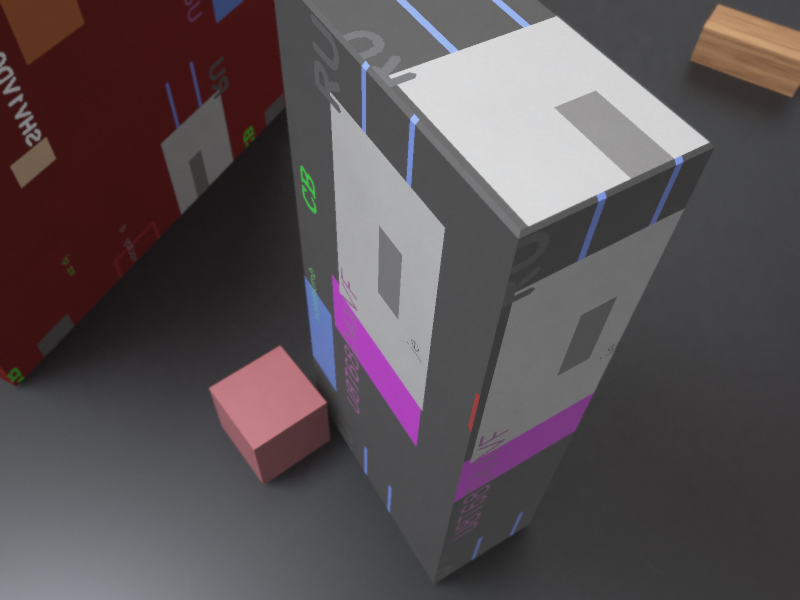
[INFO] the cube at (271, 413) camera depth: 259 millimetres
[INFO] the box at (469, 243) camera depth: 126 millimetres
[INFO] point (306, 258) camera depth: 224 millimetres
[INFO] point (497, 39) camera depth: 139 millimetres
